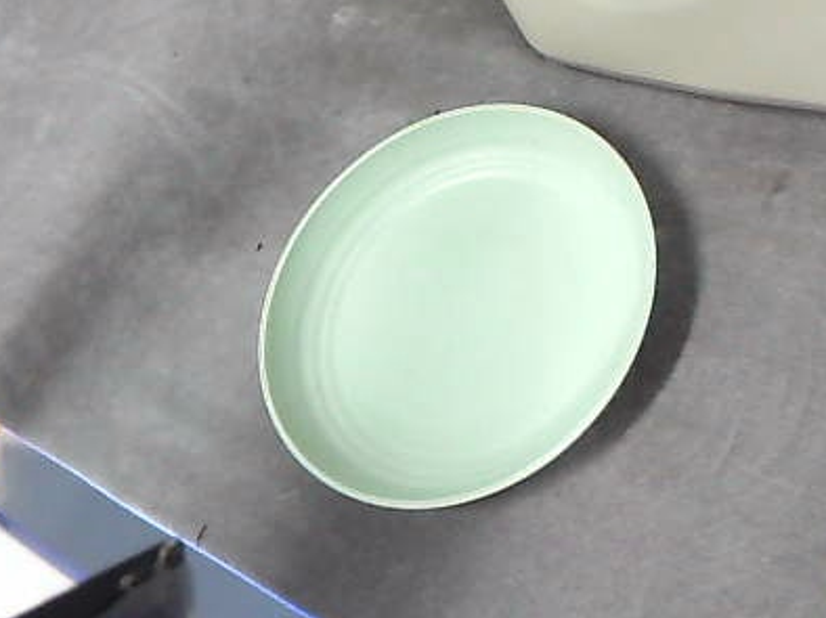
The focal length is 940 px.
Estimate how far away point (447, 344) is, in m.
0.439
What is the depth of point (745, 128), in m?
0.421
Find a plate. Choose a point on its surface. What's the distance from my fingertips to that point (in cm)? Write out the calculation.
Where the fingertips would meet: pixel (525, 564), depth ≈ 13.4 cm
Plate: pixel (460, 296), depth ≈ 44.6 cm
Ahead = object depth − fingertip depth = 44.6 − 13.4 = 31.2 cm
Right of the fingertips ≈ -3.1 cm
Down from the fingertips ≈ -6.7 cm
Distance = √(ahead² + right² + down²) = √(31.2² + (-3.1)² + (-6.7)²) = 32.1 cm
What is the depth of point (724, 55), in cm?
38.4
